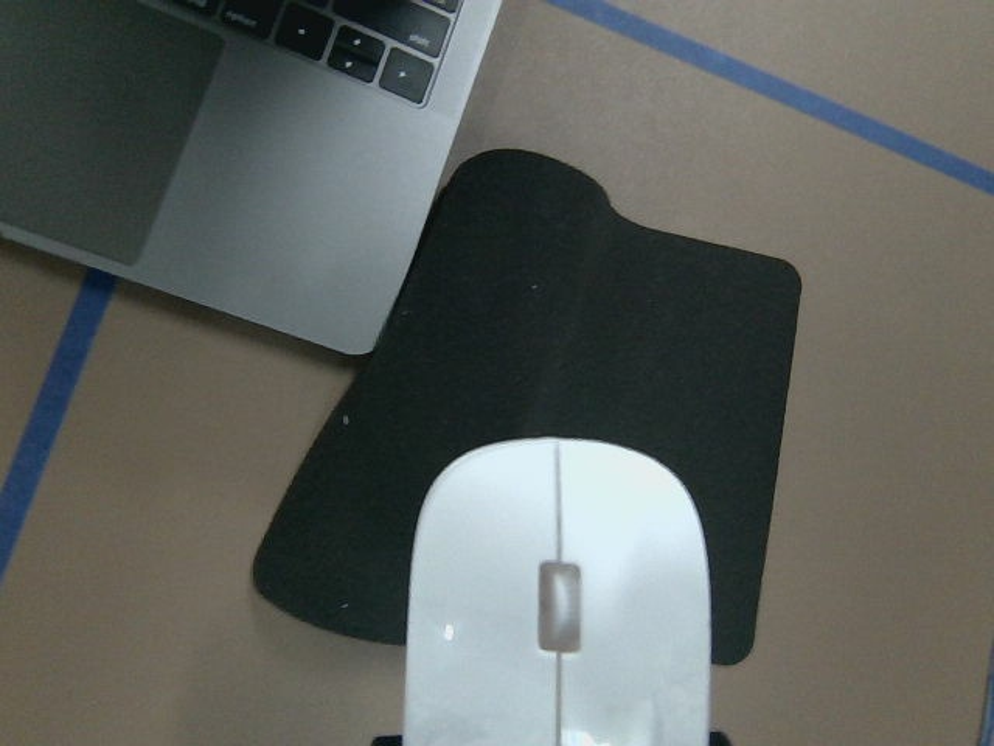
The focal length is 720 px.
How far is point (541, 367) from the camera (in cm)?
25.6
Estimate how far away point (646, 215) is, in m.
0.29
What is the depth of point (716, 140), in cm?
29.8
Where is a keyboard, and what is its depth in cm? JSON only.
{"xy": [381, 42], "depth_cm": 26.2}
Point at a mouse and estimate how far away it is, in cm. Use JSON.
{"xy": [601, 575], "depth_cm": 12.4}
